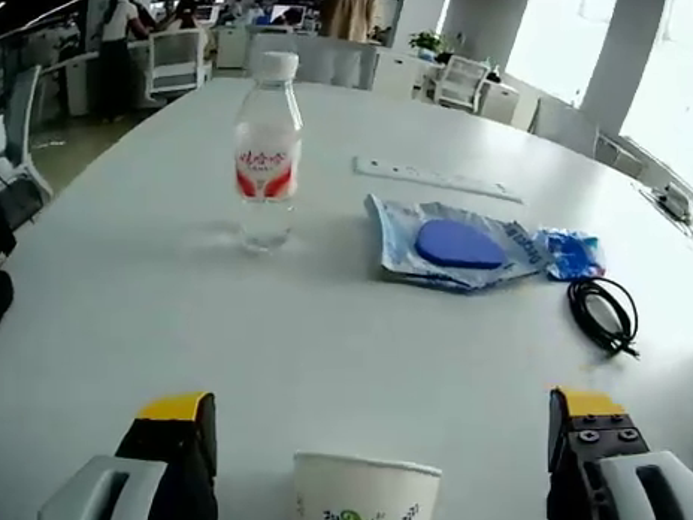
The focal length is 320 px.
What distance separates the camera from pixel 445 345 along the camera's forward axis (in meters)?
0.242

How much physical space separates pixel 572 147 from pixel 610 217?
91.3 centimetres

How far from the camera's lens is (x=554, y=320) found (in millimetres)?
277

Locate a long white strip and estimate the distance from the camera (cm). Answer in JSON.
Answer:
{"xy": [436, 178], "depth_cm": 46.9}

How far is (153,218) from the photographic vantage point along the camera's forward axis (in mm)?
305

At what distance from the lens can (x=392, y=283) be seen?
0.288 meters

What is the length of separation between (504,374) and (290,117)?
26.4 cm

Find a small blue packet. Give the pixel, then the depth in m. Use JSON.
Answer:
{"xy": [571, 254], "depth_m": 0.360}

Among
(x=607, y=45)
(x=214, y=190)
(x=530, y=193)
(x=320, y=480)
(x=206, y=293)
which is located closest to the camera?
(x=320, y=480)

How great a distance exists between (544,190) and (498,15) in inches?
201.52

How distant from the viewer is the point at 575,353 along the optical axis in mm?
245

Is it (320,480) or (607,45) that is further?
(607,45)

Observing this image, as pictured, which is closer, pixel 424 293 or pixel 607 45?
pixel 424 293

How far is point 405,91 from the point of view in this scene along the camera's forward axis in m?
2.814

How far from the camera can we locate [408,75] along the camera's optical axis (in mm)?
2707

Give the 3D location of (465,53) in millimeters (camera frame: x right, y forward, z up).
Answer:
(2061, 4568, 3806)

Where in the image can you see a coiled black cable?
[604,310]

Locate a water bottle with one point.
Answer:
(266, 151)

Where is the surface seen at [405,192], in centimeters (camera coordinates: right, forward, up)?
(8.0, 42.3, 9.4)

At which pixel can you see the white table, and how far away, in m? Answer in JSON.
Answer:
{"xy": [120, 350], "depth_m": 0.190}

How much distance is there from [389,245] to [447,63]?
3179 mm

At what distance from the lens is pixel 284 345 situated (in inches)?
8.81

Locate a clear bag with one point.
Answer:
(398, 242)
